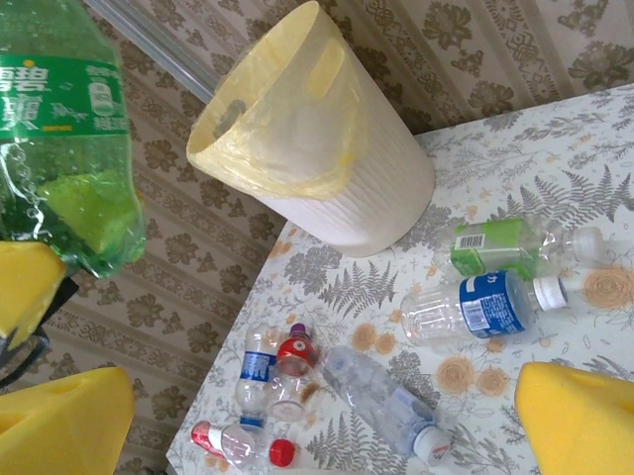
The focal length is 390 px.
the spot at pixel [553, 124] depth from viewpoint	20 inches
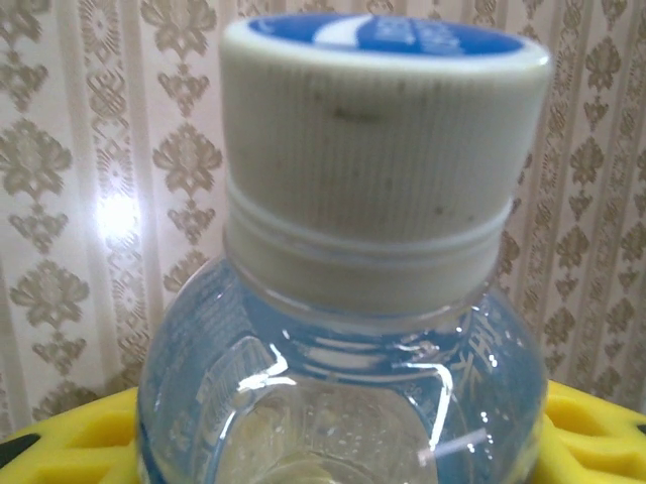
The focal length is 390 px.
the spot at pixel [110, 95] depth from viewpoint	15 inches
